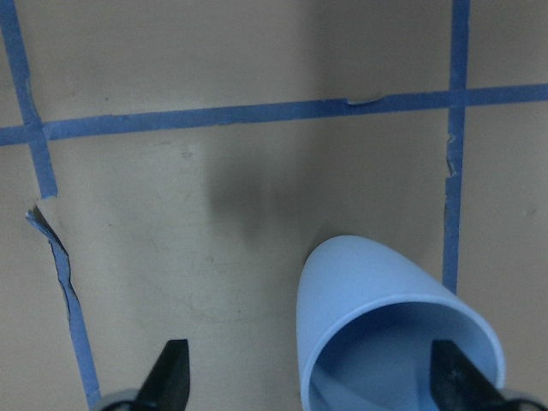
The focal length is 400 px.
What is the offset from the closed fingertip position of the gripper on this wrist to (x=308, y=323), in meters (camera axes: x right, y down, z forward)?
(0.001, -0.008, 0.009)

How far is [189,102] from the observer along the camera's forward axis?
0.222 meters

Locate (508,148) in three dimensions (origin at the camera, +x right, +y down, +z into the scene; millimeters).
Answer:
(139, -35, 238)

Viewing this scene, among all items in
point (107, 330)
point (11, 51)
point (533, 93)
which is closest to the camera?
point (11, 51)

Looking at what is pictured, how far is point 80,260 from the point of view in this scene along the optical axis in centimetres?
24.2

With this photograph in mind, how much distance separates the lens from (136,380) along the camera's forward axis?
26.6cm

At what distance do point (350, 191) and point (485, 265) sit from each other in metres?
0.104

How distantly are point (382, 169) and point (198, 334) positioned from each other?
0.516 feet

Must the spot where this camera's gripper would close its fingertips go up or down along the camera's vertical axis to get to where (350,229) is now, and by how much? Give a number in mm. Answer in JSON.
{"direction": "up", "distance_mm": 44}

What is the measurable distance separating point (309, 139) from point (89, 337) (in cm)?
18.8

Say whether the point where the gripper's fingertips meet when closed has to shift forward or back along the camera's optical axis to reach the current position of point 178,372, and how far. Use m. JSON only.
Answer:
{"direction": "back", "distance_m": 0.030}

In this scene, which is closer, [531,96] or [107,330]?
[531,96]

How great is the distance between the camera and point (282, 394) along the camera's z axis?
0.275m

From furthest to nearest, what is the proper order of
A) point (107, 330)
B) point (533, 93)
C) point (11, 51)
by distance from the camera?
point (107, 330)
point (533, 93)
point (11, 51)

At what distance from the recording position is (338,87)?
0.224 meters

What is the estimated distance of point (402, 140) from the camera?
9.19 inches

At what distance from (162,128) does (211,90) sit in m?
0.035

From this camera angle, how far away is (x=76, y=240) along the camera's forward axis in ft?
0.782

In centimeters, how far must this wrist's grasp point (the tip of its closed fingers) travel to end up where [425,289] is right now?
5.5

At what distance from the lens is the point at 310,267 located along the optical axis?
0.226m

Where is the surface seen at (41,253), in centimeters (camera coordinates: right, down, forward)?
(-14.2, 2.8, 23.9)

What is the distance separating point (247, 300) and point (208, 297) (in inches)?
0.99

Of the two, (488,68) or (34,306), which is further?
(34,306)

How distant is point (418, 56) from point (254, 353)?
8.22 inches

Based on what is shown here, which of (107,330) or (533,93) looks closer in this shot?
(533,93)

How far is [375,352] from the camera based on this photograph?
223 mm

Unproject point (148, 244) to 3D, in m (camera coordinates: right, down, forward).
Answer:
(-0.078, 0.023, 0.242)
